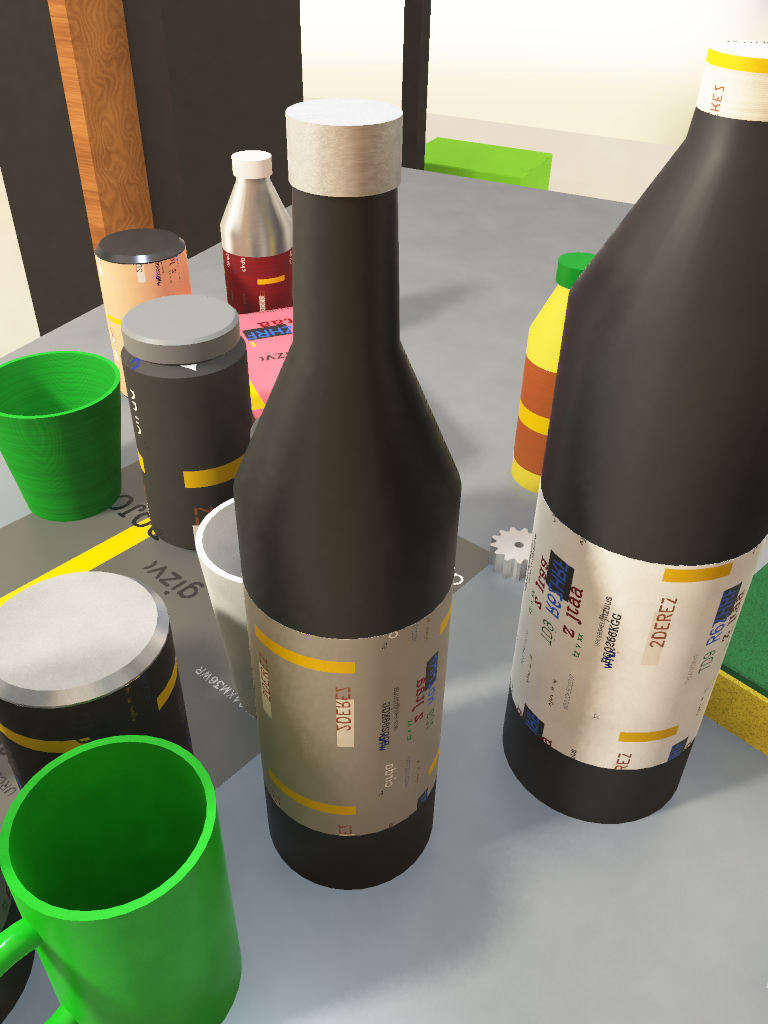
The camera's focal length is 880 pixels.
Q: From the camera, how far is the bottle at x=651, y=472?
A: 28.9 centimetres.
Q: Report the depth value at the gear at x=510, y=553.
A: 53.3 centimetres.
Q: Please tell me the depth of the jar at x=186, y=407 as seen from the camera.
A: 48.5 centimetres.
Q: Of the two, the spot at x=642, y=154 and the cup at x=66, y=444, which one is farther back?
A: The spot at x=642, y=154.
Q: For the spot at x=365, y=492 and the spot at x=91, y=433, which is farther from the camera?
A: The spot at x=91, y=433.
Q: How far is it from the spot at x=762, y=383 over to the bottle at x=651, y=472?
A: 4.4 centimetres.
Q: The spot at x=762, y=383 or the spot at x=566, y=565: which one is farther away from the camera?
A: The spot at x=566, y=565.
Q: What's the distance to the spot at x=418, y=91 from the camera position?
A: 283.1 centimetres.
